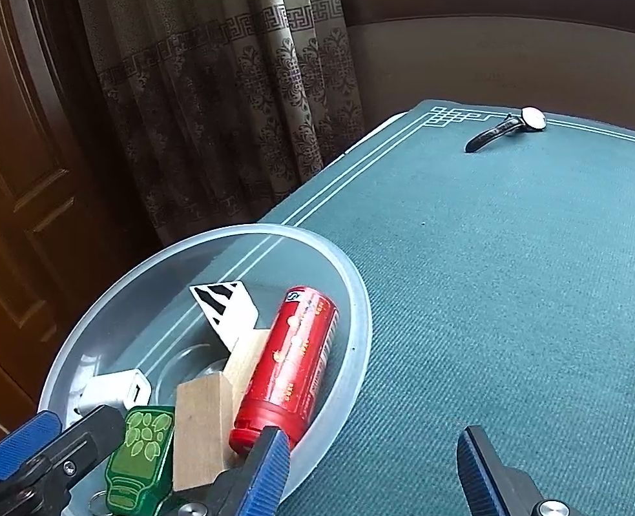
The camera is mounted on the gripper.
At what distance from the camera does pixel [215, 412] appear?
16.9 centimetres
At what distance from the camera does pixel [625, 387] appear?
14.2 centimetres
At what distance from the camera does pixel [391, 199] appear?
33.0 centimetres
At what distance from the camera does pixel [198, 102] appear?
78.2 centimetres
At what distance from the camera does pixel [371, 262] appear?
26.9 centimetres
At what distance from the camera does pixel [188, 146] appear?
86.7 centimetres
